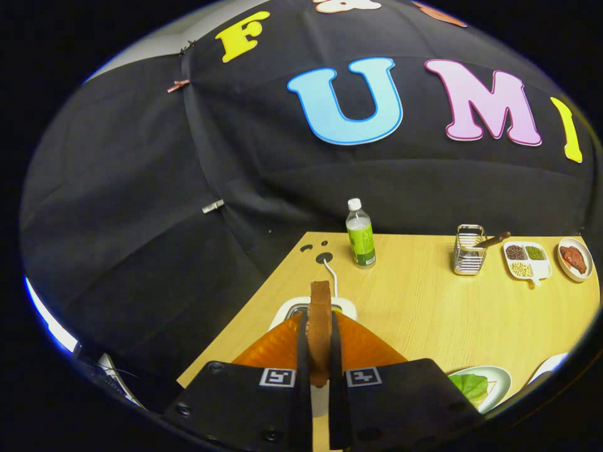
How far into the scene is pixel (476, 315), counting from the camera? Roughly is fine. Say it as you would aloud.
twenty-six centimetres

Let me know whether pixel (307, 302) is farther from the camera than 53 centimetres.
no

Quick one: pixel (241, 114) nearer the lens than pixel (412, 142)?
no

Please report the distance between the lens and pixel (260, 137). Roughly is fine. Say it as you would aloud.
sixty-five centimetres

